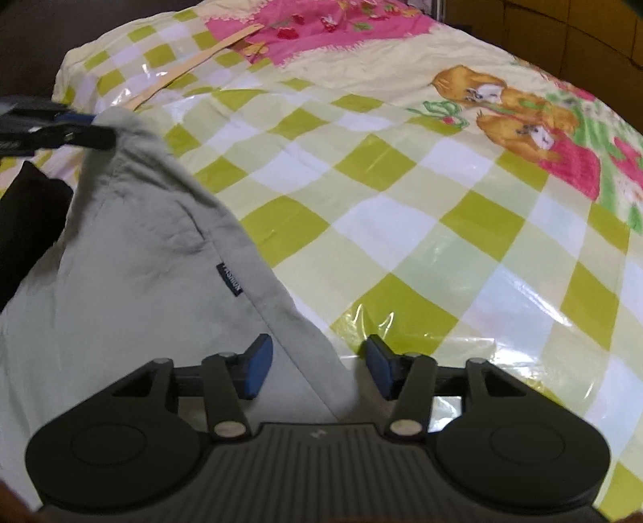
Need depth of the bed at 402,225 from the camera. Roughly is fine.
Approx. 21 centimeters
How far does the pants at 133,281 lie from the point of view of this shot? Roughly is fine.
Approx. 15 centimeters
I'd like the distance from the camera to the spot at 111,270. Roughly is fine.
Approx. 15 centimeters
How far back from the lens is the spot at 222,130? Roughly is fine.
Approx. 32 centimeters
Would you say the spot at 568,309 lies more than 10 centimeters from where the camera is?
Yes
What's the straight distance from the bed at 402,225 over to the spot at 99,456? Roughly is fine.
Approx. 21 centimeters
